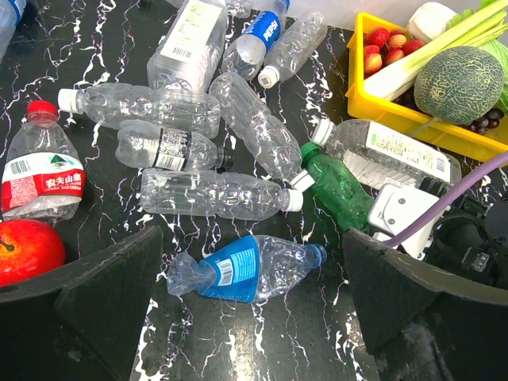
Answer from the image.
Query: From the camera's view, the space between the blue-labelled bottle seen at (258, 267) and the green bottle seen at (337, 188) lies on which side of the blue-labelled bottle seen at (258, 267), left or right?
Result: right
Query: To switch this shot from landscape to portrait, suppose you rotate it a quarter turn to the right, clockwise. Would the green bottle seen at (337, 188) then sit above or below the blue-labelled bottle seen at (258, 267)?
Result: below
